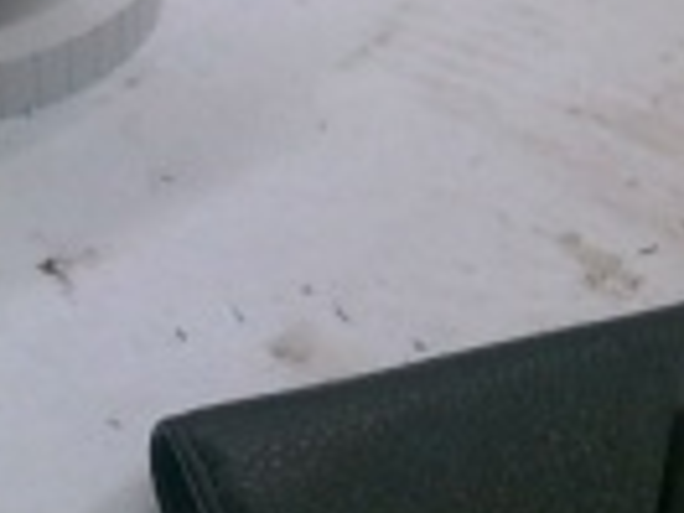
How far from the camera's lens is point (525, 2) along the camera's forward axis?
0.352 m

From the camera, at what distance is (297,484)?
6.56 inches

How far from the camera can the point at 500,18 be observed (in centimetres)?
34.1

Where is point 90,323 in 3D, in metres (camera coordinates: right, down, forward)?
(-0.048, 0.013, 0.210)

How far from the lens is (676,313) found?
0.217 metres

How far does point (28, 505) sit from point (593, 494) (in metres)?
0.088

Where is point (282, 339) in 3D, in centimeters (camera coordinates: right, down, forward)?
(-1.2, 1.6, 21.7)

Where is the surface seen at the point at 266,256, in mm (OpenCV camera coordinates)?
(-16, 0, 236)

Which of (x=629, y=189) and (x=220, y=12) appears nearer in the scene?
(x=629, y=189)

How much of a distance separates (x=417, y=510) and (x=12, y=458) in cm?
6.7

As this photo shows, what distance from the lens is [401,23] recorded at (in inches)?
12.93

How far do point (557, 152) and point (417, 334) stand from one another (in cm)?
8.2

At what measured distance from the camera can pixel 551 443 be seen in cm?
18.5

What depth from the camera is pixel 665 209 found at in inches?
10.85

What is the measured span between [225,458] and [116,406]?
3.6cm

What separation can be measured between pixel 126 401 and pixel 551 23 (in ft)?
0.651

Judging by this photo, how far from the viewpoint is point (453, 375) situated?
0.192 meters

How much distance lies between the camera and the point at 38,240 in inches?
8.93

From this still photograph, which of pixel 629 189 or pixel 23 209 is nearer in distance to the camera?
pixel 23 209

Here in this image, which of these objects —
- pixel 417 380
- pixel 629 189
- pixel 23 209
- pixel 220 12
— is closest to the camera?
pixel 417 380

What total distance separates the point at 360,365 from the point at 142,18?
12.8 centimetres

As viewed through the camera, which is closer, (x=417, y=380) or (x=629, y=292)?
(x=417, y=380)

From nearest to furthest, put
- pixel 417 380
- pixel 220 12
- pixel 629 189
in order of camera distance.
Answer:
1. pixel 417 380
2. pixel 629 189
3. pixel 220 12
